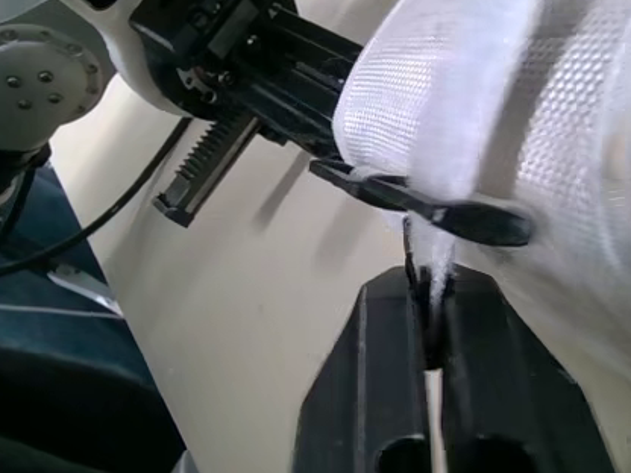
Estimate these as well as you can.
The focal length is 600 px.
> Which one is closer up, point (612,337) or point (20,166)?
point (612,337)
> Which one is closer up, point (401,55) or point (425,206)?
point (425,206)
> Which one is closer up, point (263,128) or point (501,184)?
point (501,184)
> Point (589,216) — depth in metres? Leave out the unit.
0.068
